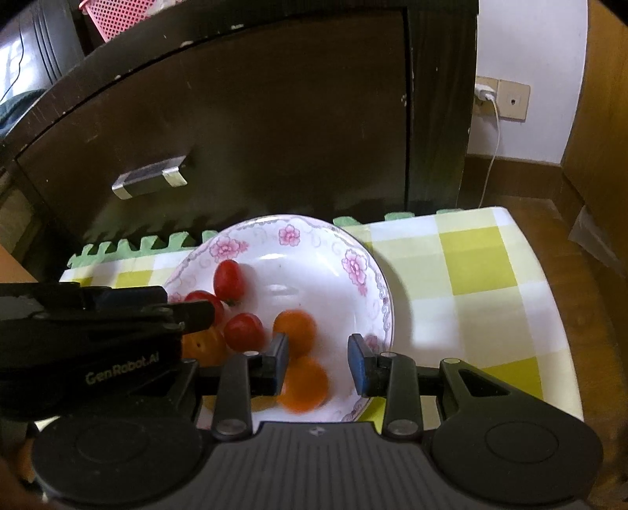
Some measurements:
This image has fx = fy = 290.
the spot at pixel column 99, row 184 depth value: 25 cm
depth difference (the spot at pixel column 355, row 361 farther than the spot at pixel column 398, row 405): 5 cm
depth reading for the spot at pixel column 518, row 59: 37 cm
